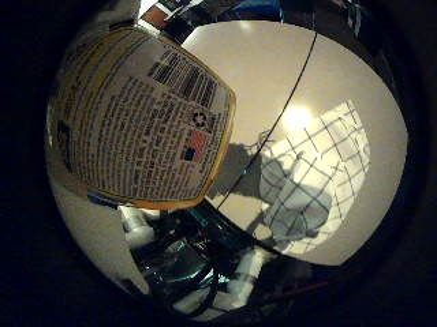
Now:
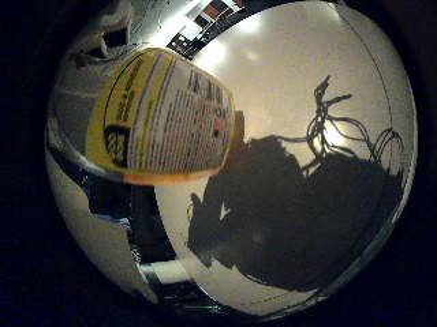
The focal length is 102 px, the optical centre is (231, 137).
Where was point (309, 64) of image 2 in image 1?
[263, 87]
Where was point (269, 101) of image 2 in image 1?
[244, 97]
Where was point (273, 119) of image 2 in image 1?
[244, 103]
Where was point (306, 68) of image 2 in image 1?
[261, 89]
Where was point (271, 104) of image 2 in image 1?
[244, 98]
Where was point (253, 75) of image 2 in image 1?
[241, 82]
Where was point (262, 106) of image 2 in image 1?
[241, 98]
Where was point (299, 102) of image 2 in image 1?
[253, 100]
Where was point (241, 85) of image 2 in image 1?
[235, 85]
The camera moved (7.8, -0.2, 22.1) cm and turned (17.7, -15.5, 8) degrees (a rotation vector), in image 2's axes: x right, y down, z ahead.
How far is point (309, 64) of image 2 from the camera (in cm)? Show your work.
In image 1: (263, 87)
Lens distortion: too large to triangulate
Depth by eye ~ 8.1 cm
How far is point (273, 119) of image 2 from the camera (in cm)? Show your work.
In image 1: (244, 103)
Lens distortion: small
Corrected for the turn = (244, 103) rotated by (-17.7, 15.5, -8) degrees = (269, 131)
Parallax in y = 131 - 119 = 12 px
Pixels from centre = 131 - 137 = -6 px
Depth = (focal length * move down - pixels from centre * move ahead) / parallax = (102 * (-0.2) - (-6) * 22.1) / 12 = (-20.4 - (-132.6)) / 12 = 112.2 / 12 = 9.3 cm
